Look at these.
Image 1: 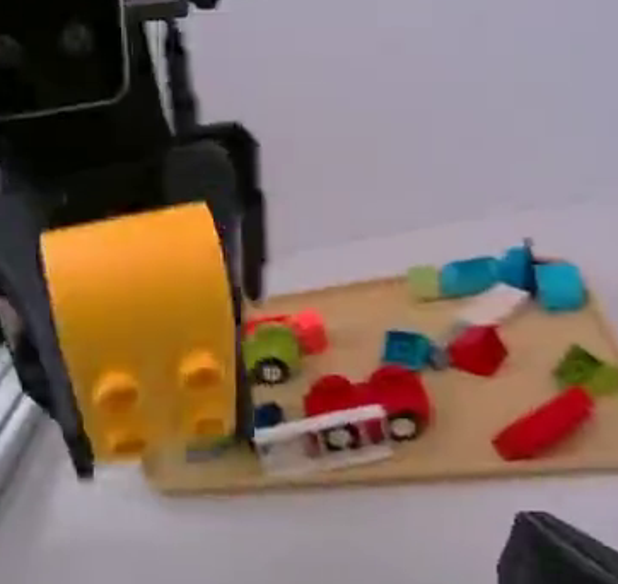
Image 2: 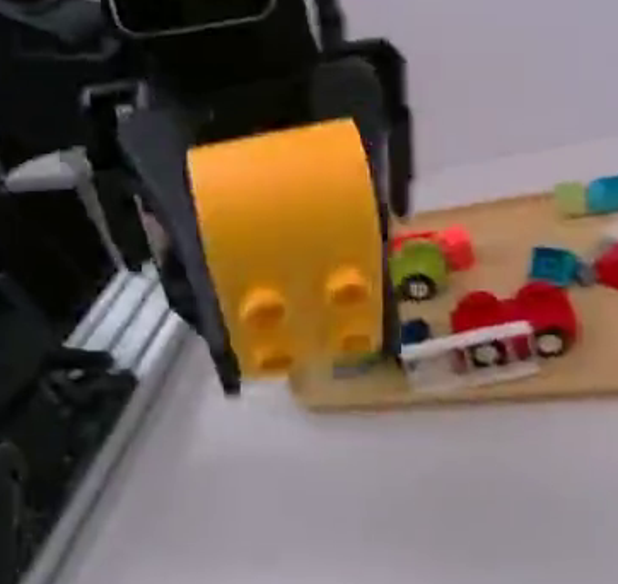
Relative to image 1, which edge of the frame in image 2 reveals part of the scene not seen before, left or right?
left

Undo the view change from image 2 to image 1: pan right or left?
left

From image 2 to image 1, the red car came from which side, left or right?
right

